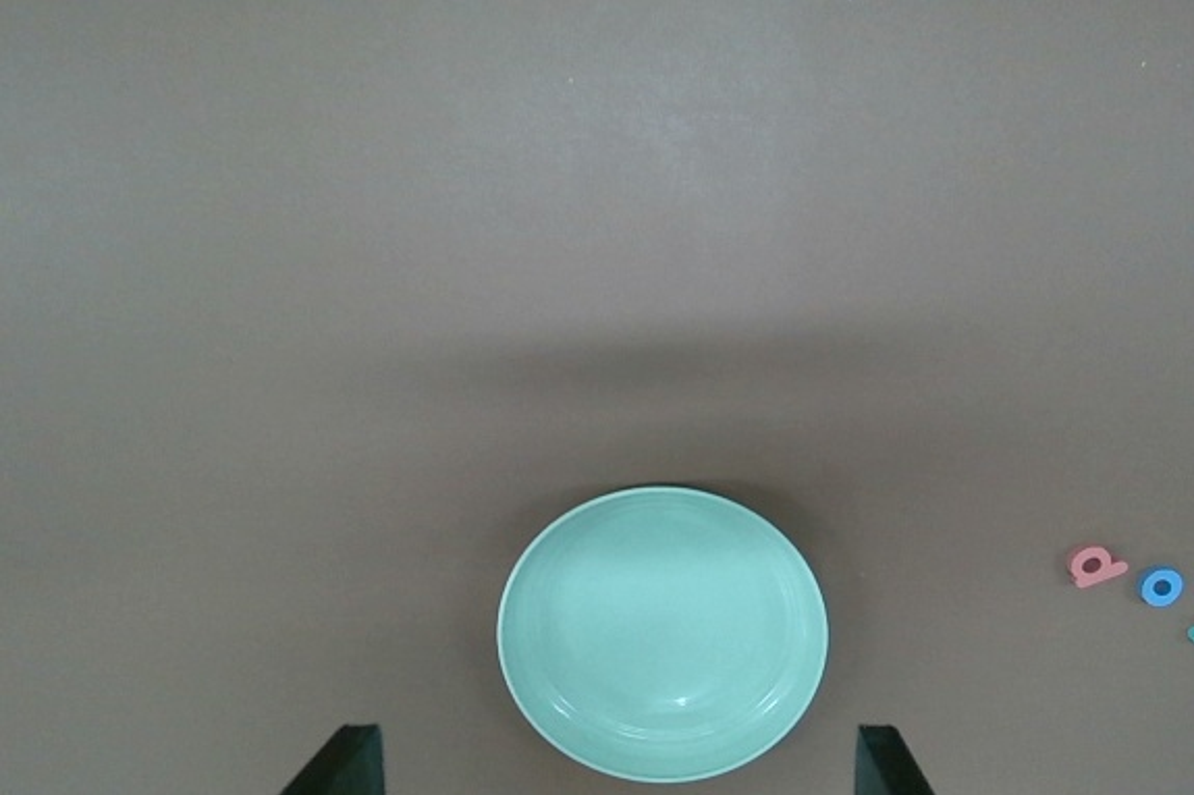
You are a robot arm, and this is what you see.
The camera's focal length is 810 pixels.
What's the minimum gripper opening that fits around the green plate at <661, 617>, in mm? approx. 198mm
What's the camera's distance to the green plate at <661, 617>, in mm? approx. 503mm
